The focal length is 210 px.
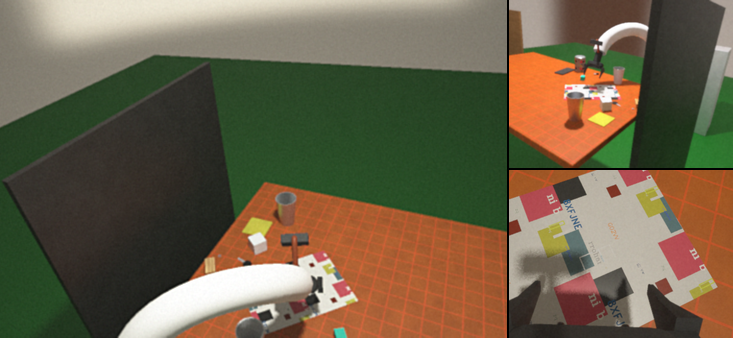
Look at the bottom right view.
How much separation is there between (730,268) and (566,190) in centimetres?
23.6

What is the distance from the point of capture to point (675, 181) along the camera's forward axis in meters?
0.307

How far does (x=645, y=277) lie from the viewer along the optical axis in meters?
0.262

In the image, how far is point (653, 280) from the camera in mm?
263

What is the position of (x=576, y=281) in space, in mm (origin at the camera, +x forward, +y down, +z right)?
(245, 33, -54)

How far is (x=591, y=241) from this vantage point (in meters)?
0.261

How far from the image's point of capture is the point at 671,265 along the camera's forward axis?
0.272m

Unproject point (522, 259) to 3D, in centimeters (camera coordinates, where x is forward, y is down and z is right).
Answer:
(23.9, 0.7, -12.0)

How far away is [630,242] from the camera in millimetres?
270

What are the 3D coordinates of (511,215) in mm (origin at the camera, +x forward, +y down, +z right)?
(250, -50, -141)

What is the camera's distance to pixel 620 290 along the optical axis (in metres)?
0.253

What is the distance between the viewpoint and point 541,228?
9.95 inches

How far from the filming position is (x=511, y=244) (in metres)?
0.241
